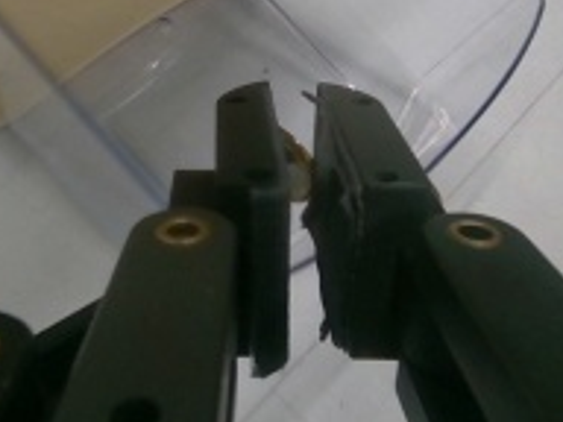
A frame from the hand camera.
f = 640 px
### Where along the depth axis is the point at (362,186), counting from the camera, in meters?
Approximately 0.086 m.

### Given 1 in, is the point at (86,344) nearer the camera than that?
No

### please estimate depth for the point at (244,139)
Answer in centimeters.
About 9.8 cm.

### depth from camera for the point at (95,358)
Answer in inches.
Its depth is about 2.4 in.

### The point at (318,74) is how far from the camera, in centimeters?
Approximately 22.6 cm.

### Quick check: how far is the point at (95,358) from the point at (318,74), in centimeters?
approx 18.0 cm

